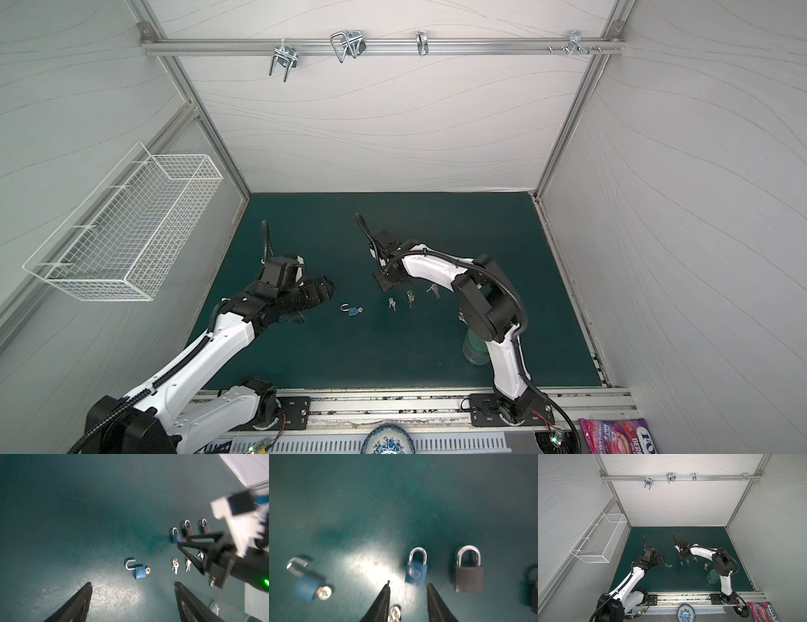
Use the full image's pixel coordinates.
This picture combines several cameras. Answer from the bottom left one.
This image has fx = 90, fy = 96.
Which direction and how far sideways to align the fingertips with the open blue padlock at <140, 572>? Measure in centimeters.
right by 1.8
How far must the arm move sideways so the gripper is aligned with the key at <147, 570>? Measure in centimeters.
right by 3.9
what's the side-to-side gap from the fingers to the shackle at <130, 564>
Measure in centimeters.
left by 0.4
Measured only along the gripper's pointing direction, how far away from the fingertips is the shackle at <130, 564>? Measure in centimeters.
9.9
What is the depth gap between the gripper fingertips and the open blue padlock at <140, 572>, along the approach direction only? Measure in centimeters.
9.0
